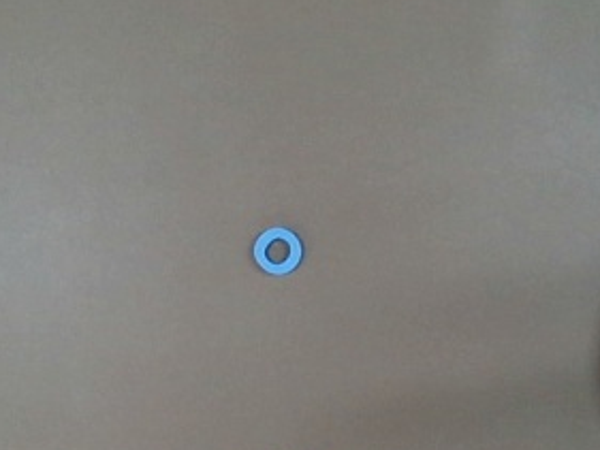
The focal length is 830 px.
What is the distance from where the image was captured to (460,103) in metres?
0.60

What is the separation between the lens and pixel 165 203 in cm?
58.6

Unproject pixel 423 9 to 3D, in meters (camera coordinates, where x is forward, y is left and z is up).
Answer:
(0.605, -0.087, 0.150)

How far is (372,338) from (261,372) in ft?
0.27

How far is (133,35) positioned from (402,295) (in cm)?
26.3

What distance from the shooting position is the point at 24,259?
0.58 metres

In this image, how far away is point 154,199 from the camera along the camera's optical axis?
58.5 centimetres

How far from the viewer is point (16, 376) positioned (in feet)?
1.88

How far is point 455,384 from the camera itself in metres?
0.59

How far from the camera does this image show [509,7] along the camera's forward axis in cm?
60.9

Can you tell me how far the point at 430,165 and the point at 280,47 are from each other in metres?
0.13

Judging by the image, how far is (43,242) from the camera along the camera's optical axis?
0.58 m

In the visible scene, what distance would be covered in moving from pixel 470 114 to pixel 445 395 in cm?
20.2

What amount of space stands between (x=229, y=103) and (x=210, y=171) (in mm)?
50

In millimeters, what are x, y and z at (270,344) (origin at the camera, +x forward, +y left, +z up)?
(587, 22, -86)

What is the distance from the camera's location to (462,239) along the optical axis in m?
0.60

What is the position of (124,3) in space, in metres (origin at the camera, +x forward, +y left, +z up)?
(0.590, 0.122, 0.153)

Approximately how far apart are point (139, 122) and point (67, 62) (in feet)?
0.21
